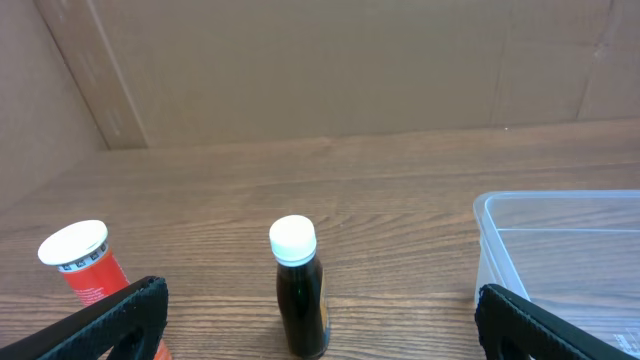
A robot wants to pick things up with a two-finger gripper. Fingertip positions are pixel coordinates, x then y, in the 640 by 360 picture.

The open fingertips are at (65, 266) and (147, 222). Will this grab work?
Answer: No

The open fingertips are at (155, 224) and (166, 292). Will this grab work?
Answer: No

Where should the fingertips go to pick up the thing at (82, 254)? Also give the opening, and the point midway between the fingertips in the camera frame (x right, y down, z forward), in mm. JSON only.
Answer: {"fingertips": [[42, 305], [140, 251]], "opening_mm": 56, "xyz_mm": [-141, 59, 201]}

